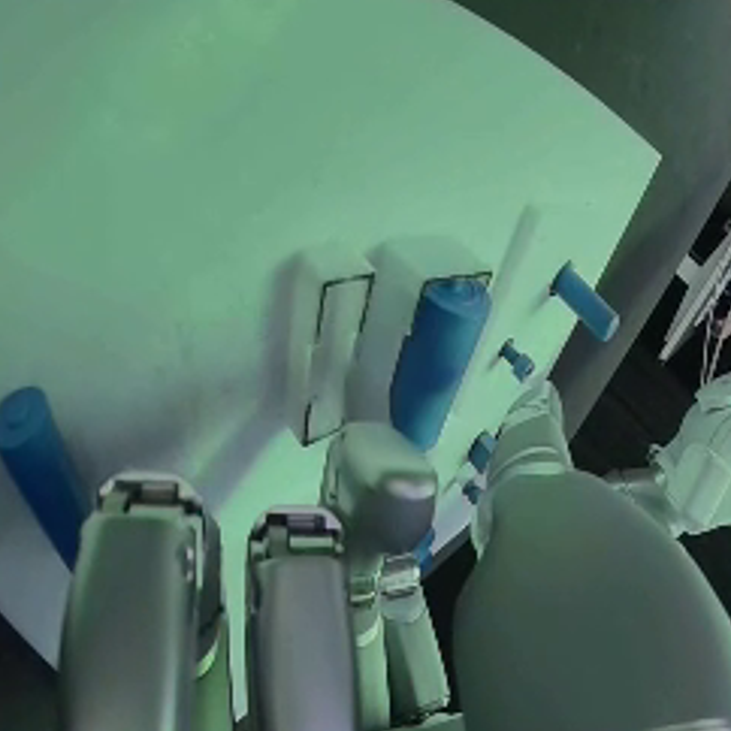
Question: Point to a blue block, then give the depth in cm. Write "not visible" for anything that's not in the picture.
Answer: (439, 354), 14.4 cm

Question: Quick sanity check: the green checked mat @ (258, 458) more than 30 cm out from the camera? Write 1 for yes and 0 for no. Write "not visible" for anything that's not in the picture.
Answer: not visible

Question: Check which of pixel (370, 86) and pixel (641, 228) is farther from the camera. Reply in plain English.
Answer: It would be pixel (641, 228).

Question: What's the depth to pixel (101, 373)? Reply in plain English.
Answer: I'd say 9.5 cm.

